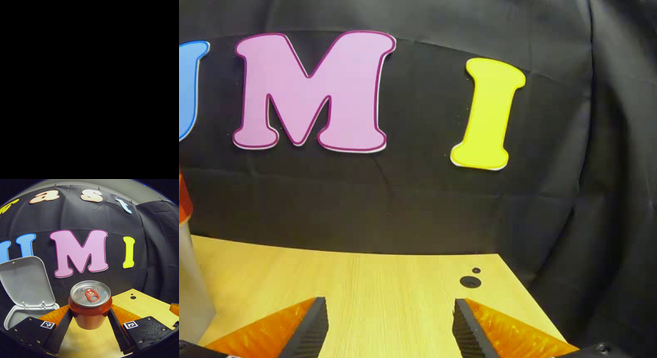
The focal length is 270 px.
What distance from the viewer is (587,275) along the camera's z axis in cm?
67.1

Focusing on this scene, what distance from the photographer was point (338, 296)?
50.5cm

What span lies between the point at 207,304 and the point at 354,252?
1.396 feet

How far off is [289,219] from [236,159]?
22.4cm

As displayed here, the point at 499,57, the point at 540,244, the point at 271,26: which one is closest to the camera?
the point at 271,26

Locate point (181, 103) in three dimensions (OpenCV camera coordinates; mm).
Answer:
(-552, -228, 423)

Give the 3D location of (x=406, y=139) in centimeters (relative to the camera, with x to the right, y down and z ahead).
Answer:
(-2.4, -10.1, 58.7)

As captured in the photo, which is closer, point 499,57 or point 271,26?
point 271,26

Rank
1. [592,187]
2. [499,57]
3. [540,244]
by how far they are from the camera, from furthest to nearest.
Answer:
[540,244] > [592,187] > [499,57]

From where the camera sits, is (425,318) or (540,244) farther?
(540,244)

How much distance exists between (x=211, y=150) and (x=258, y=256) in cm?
34.1

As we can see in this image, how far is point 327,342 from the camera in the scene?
0.37 metres

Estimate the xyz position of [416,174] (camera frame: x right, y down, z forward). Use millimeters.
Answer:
(-2, -11, 626)

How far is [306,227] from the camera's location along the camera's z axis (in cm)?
63.4

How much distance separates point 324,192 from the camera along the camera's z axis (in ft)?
1.96

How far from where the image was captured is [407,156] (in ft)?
1.98

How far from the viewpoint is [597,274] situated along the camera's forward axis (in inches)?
25.19

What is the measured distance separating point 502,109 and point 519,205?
0.31 metres

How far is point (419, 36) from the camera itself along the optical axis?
51.0 cm

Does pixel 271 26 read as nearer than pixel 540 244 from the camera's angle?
Yes

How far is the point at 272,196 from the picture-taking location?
0.58 meters

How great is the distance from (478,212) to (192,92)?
818 millimetres

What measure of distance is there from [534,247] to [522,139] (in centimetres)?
41.9
